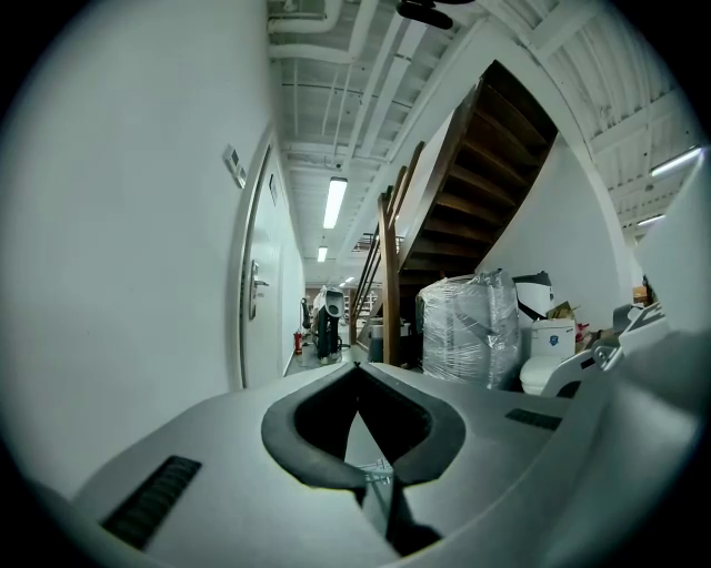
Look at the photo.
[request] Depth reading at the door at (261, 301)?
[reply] Looks like 145cm.
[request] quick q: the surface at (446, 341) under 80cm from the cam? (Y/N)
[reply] N
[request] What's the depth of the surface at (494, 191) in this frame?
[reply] It's about 171cm away.
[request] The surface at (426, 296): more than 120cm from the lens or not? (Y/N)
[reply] Y
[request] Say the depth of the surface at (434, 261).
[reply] Approximately 265cm.
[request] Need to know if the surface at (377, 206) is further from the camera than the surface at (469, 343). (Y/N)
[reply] Y
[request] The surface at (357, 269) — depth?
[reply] Its depth is about 426cm.
